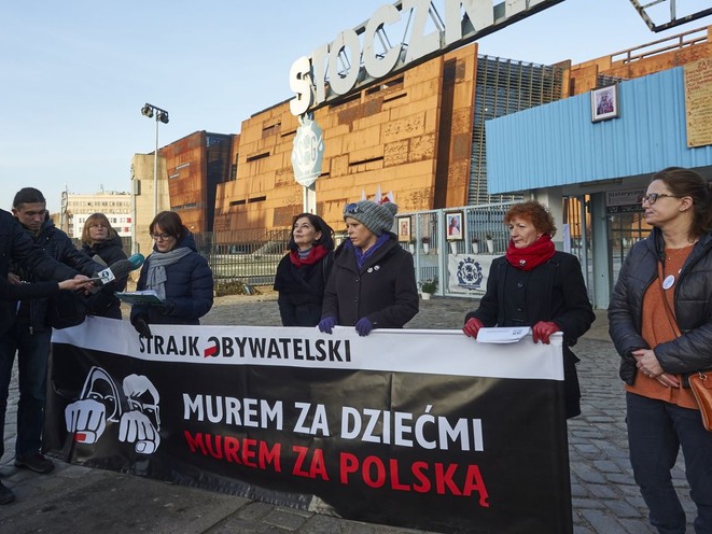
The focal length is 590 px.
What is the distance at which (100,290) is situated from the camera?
424 centimetres

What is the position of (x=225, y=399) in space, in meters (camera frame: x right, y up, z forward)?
(-0.81, -0.82, 3.64)

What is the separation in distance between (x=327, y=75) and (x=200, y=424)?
1583cm

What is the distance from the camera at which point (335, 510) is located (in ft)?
10.6

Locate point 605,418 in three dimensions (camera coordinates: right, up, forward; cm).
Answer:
(222, -135, 536)

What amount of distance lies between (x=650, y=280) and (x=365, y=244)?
1816 mm

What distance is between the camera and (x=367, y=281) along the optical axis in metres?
3.89

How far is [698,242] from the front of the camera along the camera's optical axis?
254cm

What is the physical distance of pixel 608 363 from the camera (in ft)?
26.3

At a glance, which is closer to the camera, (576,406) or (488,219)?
(576,406)

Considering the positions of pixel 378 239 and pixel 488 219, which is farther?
pixel 488 219

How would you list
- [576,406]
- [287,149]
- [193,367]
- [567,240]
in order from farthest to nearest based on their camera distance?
[287,149] > [567,240] > [193,367] > [576,406]

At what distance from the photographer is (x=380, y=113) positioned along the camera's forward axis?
1725 inches

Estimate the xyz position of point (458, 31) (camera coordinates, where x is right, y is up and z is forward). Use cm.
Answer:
(247, 571, 1447)

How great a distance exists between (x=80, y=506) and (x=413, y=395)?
2.20 metres

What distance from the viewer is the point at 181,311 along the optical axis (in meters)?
4.11

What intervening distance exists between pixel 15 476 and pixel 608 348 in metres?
8.06

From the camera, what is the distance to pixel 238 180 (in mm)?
63762

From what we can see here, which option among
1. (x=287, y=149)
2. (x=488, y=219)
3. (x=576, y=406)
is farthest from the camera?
(x=287, y=149)

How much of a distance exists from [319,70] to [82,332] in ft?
49.6

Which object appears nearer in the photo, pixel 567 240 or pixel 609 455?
pixel 609 455

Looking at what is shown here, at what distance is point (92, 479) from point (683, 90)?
10.6m

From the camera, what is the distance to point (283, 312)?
199 inches
